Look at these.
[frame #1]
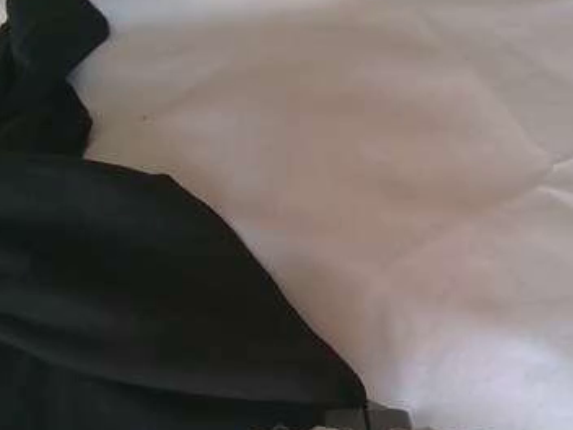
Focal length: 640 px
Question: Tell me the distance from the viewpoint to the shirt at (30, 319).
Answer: 32.5 cm

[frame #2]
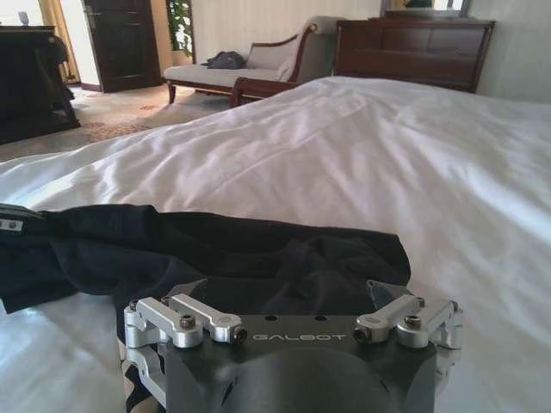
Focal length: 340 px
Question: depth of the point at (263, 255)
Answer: 34.8 cm

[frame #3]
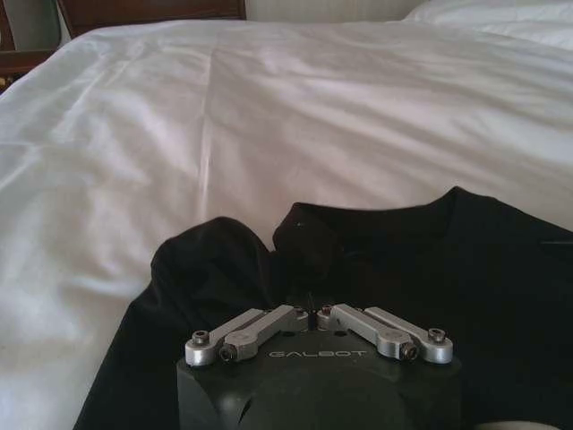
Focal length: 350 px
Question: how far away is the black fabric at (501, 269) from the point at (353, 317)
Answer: 14.4 cm

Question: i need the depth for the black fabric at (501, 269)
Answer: 23.6 cm

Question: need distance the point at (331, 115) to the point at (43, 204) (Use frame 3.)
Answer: 33.2 cm

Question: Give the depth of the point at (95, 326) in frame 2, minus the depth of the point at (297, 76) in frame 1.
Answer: -6.3 cm

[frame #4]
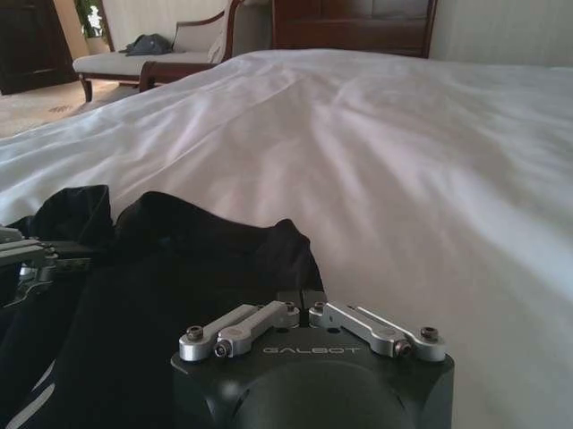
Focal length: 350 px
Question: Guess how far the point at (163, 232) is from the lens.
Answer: 29.2 cm

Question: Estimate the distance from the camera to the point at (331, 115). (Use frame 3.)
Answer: 45.7 cm

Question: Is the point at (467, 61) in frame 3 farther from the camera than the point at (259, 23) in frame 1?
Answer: Yes

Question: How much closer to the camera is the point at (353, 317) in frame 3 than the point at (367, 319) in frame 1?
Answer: 10.2 cm

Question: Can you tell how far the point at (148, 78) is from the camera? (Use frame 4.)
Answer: 147.6 cm

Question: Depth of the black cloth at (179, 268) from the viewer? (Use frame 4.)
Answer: 26.1 cm

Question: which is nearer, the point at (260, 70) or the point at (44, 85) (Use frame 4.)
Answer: The point at (260, 70)

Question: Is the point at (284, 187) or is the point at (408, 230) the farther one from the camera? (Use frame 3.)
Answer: The point at (284, 187)

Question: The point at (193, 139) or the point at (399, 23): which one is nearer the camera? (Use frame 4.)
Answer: The point at (193, 139)

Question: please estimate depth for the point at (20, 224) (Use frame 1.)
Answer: 37.0 cm

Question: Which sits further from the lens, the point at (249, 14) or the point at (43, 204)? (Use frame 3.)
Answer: The point at (249, 14)

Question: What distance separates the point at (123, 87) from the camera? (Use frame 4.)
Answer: 379.1 cm

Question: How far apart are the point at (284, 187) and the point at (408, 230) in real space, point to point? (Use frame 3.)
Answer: 11.2 cm

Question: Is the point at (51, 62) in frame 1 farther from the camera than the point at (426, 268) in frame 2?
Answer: Yes

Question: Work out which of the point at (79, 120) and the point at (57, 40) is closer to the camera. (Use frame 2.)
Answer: The point at (57, 40)

